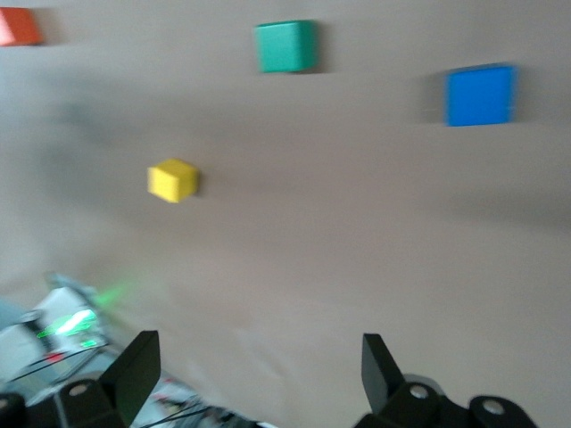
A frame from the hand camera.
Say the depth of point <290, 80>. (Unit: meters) 0.438
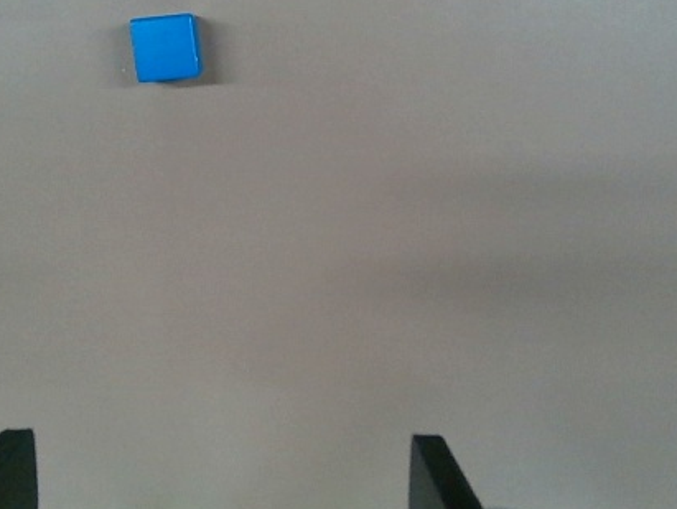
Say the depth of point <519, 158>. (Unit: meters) 0.603
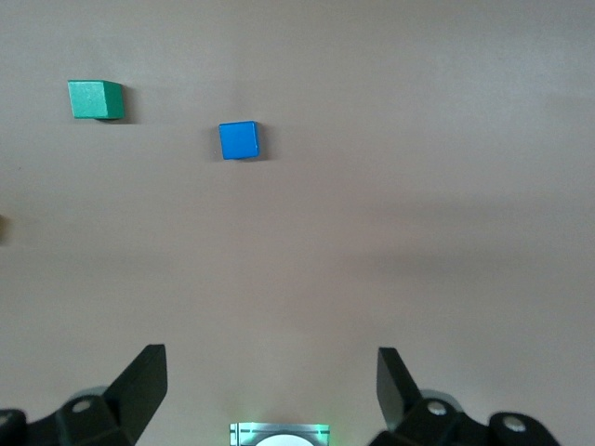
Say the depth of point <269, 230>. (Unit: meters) 0.594
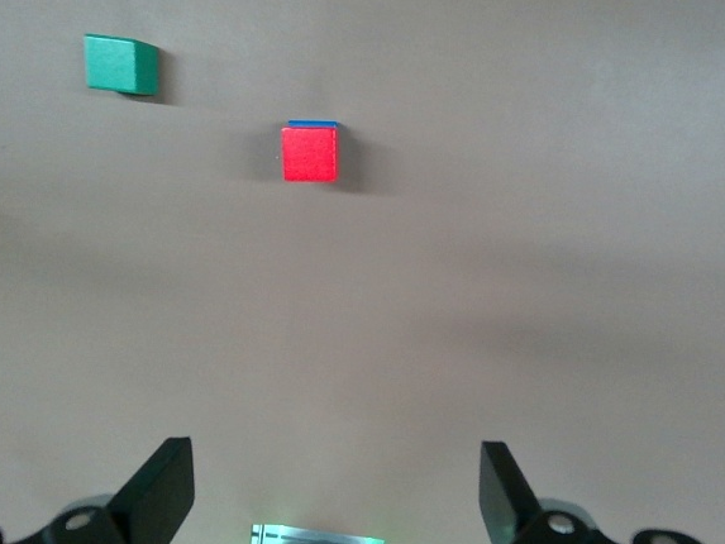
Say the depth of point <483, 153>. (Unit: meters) 0.546
